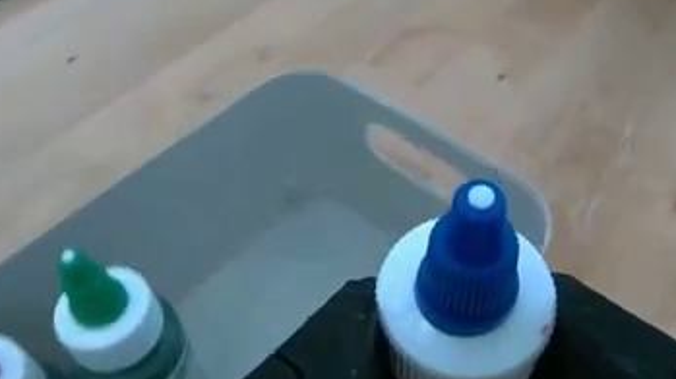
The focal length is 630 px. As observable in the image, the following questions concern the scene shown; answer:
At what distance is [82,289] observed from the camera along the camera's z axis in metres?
0.171

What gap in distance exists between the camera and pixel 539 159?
0.338 meters

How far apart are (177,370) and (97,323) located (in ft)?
0.109

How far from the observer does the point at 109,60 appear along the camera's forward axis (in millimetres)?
421

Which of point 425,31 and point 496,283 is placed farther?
point 425,31

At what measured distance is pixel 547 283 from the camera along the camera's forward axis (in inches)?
3.52

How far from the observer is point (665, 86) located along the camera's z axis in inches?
14.57

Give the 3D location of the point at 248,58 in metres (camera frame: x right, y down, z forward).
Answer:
(-0.057, -0.085, 0.413)

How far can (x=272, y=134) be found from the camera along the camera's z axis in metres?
0.289

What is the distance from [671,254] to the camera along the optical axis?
29.2cm

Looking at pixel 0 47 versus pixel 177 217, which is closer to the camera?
pixel 177 217

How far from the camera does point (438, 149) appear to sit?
0.248 meters

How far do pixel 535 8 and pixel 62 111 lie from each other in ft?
1.039

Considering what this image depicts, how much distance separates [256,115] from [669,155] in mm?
227

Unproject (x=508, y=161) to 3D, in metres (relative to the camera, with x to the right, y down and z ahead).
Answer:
(0.094, -0.015, 0.339)

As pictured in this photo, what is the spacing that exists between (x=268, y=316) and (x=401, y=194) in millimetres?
81

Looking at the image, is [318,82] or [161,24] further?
[161,24]

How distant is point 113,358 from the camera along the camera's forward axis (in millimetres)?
181

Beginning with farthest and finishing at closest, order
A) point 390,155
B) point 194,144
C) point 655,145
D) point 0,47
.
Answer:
point 0,47
point 655,145
point 390,155
point 194,144

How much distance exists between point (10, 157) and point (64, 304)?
218 millimetres

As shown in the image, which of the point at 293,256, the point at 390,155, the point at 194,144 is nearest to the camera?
the point at 194,144

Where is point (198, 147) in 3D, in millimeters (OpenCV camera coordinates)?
(-56, -17, 261)

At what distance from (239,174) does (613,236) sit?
183mm
